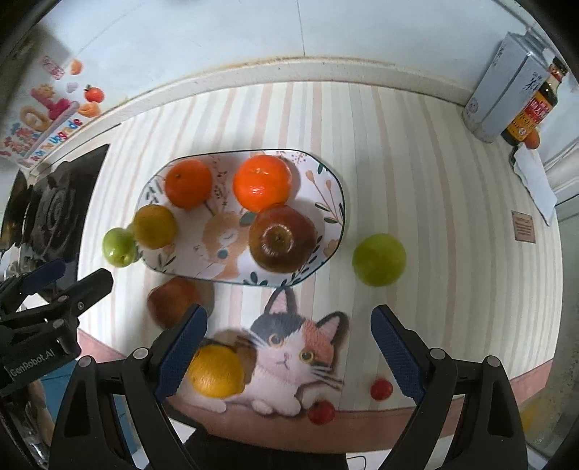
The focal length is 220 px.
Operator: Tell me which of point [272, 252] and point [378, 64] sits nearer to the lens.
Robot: point [272, 252]
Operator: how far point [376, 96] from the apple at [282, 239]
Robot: 11.5 inches
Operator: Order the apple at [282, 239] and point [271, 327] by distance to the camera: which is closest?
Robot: the apple at [282, 239]
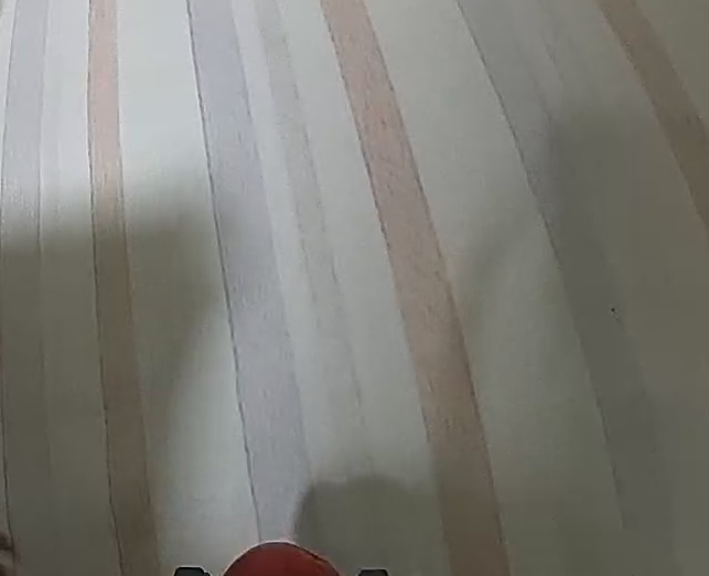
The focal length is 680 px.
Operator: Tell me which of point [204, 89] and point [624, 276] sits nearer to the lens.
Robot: point [624, 276]
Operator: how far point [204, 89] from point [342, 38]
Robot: 1.8 inches
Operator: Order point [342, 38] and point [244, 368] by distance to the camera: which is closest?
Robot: point [244, 368]
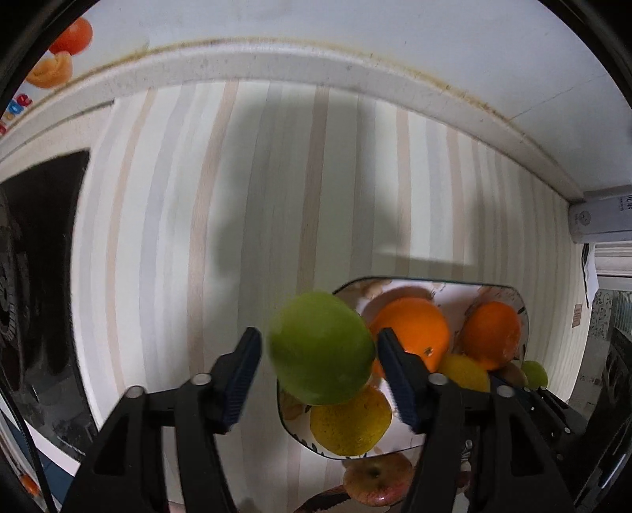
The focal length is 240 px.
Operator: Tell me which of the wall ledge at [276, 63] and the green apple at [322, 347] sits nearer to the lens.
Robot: the green apple
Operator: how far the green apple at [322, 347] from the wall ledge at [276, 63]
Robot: 8.5 inches
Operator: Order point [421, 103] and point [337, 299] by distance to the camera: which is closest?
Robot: point [337, 299]
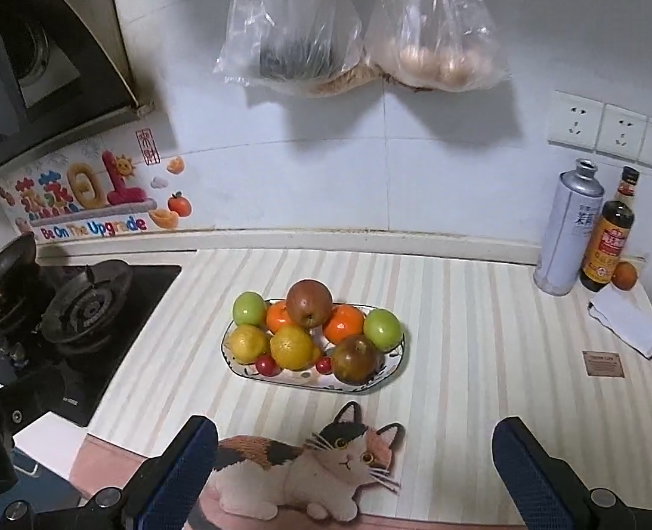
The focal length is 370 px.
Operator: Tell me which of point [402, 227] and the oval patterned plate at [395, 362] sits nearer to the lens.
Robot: the oval patterned plate at [395, 362]
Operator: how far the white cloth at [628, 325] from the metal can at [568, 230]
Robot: 8.4 inches
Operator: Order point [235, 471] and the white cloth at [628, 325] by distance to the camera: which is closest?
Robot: point [235, 471]
